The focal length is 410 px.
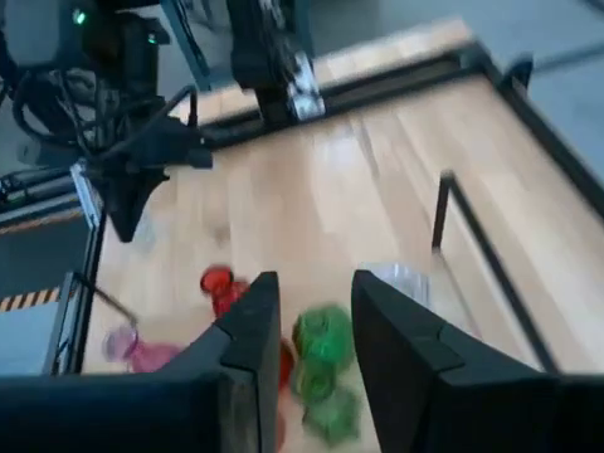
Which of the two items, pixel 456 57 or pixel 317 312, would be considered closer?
pixel 317 312

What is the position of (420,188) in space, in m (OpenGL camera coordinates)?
(0.174, 0.057, -0.618)

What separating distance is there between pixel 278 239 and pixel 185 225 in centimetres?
16.8

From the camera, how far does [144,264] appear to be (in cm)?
63.3

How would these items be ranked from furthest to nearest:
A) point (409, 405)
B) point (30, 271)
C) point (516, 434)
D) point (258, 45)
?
1. point (30, 271)
2. point (258, 45)
3. point (409, 405)
4. point (516, 434)

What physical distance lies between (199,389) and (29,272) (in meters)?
2.097

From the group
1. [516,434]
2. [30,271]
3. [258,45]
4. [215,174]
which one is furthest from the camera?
[30,271]

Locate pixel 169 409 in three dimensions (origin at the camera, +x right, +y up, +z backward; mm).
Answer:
(-12, -16, -34)

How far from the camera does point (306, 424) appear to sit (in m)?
0.381

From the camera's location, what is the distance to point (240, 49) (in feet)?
2.015

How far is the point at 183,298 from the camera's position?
22.89 inches

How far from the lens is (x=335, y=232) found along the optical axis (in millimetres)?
600

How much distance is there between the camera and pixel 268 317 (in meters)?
0.078

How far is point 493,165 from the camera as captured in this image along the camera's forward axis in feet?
2.028

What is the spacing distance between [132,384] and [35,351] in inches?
71.41

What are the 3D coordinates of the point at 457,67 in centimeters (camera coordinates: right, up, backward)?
(27.5, 28.4, -74.4)

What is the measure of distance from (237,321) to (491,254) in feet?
1.017

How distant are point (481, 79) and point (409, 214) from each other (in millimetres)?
321

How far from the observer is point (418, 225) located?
58.0cm

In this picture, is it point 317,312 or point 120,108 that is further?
point 317,312

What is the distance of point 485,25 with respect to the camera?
2235 millimetres

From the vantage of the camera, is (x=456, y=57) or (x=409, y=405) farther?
(x=456, y=57)

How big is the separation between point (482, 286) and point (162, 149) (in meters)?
0.402
